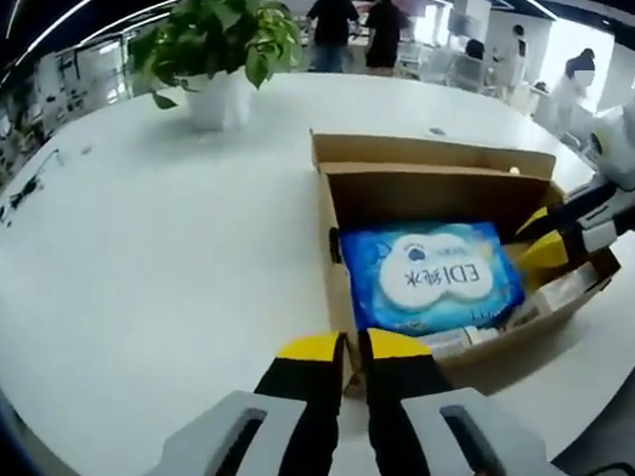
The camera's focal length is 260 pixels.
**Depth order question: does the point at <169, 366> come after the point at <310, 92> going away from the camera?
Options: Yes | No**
No

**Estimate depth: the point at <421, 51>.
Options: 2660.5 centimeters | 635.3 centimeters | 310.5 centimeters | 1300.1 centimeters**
310.5 centimeters

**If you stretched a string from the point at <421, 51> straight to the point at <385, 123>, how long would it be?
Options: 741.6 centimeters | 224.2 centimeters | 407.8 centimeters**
407.8 centimeters

